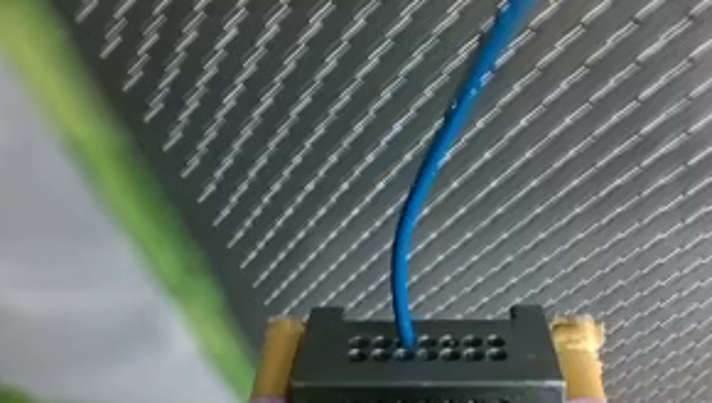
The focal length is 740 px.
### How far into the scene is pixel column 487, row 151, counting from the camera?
Estimated at 34.9 centimetres.

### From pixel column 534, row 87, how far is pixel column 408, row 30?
They're about 5.9 centimetres apart.

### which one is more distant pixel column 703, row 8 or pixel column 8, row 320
pixel column 8, row 320

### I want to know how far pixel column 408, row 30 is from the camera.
Somewhere near 31.0 centimetres.

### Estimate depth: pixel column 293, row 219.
Pixel column 293, row 219 sits about 42.2 centimetres away.

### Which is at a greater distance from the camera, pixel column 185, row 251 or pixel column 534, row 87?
That would be pixel column 185, row 251.

